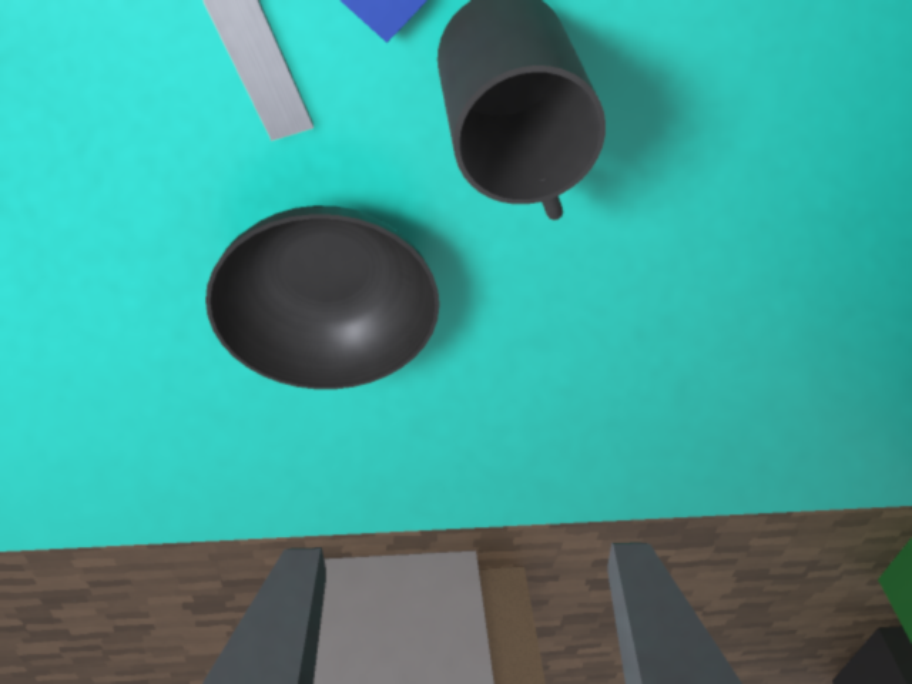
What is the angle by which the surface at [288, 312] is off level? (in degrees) 33 deg
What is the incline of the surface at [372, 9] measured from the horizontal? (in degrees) 0 deg
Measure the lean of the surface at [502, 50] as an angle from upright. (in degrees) 0 deg
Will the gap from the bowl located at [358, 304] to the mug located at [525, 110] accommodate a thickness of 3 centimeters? yes
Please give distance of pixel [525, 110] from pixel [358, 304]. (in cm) 18 centimeters
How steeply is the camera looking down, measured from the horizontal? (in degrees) 46 deg
